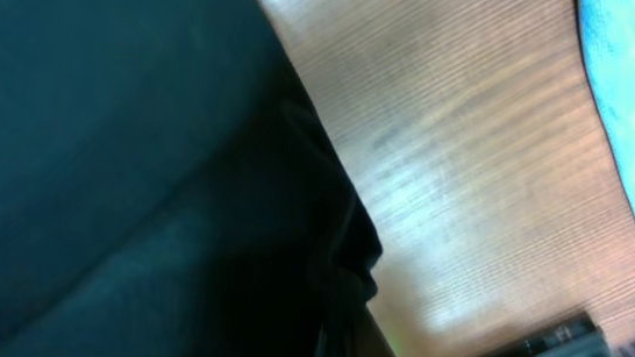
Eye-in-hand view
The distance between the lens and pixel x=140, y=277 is 21.3 centimeters.
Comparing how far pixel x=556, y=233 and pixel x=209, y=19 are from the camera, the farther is pixel x=556, y=233.
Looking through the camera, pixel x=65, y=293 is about 21.5 centimeters away.
